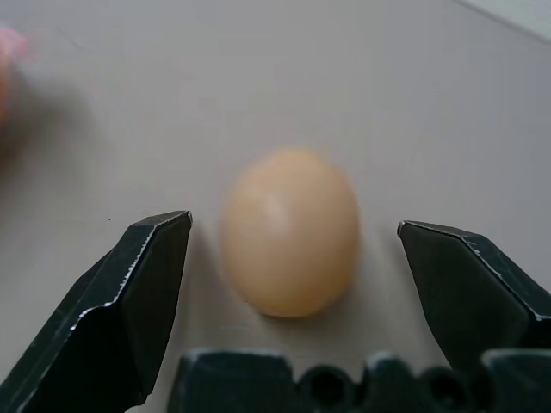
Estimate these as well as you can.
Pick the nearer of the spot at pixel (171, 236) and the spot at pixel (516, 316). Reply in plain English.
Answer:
Going with the spot at pixel (516, 316).
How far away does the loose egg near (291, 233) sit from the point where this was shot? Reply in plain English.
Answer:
About 3.3 inches from the camera.
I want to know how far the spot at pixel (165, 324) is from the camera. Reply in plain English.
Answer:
Maybe 3.0 inches.
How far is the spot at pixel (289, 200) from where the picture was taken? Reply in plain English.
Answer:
3.4 inches, roughly.
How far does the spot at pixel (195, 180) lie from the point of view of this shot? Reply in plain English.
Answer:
I'd estimate 4.5 inches.
